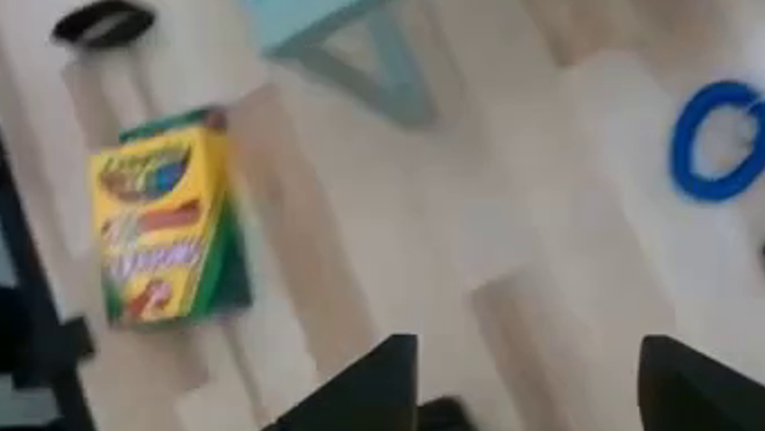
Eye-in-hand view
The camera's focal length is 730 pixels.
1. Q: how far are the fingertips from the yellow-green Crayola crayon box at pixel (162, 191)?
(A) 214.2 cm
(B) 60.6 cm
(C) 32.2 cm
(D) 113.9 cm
(C)
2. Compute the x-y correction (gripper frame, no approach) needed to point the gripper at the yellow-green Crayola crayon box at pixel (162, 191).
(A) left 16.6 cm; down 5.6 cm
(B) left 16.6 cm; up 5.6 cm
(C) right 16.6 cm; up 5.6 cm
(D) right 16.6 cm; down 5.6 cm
(A)
